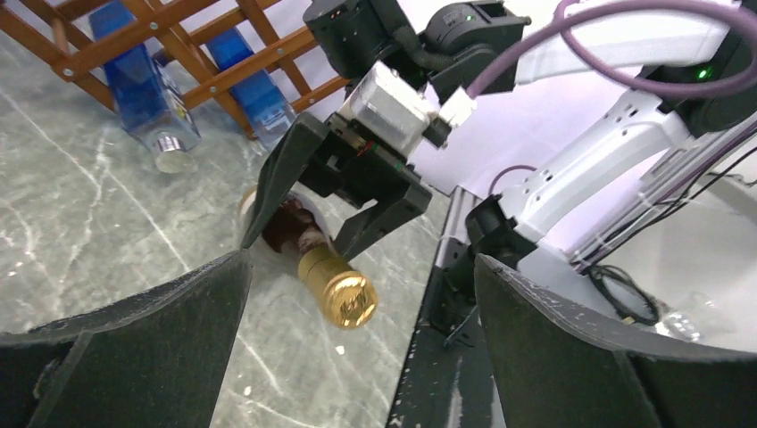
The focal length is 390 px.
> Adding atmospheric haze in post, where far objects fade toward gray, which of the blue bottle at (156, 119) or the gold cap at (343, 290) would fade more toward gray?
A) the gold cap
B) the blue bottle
B
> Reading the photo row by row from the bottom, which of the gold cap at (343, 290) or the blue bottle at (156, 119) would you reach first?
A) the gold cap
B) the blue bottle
A
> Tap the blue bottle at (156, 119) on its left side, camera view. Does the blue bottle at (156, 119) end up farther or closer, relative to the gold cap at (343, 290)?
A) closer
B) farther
A
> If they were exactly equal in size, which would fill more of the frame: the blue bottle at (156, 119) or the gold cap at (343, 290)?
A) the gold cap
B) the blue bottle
A
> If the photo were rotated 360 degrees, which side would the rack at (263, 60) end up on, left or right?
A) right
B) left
B
